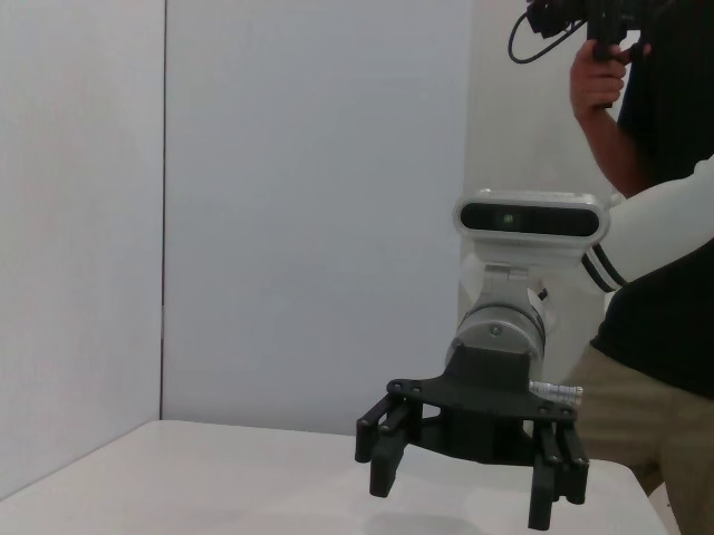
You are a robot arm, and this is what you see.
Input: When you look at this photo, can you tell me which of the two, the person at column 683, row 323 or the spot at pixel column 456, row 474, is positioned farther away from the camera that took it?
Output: The person at column 683, row 323.
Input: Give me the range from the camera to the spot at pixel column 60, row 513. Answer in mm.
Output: About 589 mm.
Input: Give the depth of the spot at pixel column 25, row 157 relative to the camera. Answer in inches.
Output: About 24.3 in.
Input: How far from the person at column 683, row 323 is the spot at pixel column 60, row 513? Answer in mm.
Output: About 742 mm.
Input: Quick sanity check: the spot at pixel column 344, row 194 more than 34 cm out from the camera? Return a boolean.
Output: True
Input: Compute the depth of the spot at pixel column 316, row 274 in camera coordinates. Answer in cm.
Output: About 84.9 cm.
